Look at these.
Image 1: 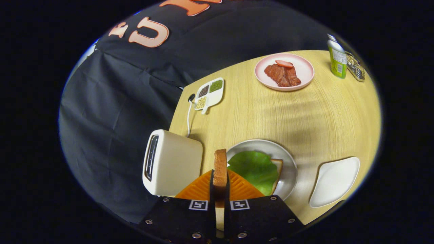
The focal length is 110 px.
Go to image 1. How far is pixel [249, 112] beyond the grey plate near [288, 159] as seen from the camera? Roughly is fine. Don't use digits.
Fourteen centimetres

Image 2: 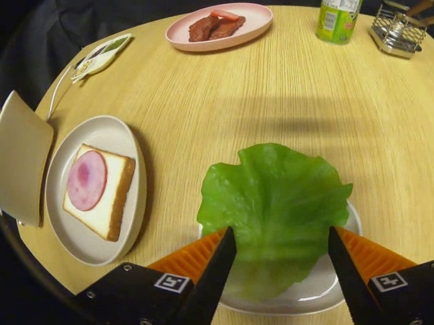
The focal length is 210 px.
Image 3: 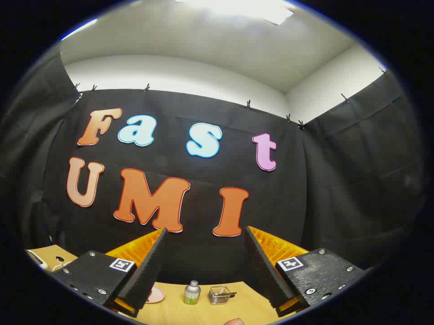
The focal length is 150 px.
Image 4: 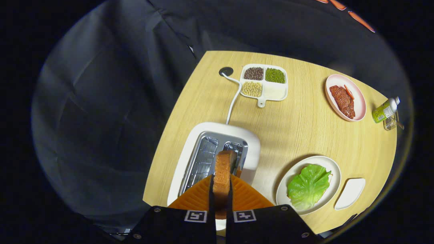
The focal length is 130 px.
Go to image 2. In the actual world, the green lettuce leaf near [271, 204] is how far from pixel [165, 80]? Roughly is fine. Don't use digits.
Twenty-seven centimetres

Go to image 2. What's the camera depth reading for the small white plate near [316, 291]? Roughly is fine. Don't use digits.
Thirteen centimetres

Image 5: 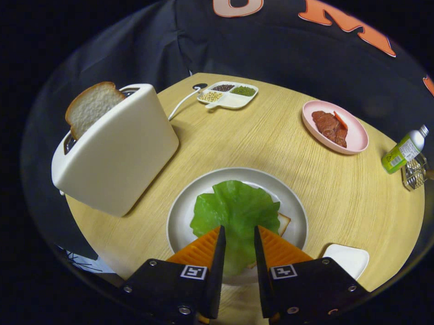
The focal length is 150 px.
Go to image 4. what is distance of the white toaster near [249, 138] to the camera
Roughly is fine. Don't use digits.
Nineteen centimetres

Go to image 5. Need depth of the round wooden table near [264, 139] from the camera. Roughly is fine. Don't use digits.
Thirty-one centimetres

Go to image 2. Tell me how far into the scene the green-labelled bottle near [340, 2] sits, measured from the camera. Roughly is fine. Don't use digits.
Seventeen centimetres

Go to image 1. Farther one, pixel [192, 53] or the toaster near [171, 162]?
Pixel [192, 53]

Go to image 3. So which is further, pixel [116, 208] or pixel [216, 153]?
Pixel [216, 153]

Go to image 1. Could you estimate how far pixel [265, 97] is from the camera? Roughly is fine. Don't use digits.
Thirty-one centimetres

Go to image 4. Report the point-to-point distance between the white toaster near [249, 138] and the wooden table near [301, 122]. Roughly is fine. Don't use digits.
Twenty-five centimetres

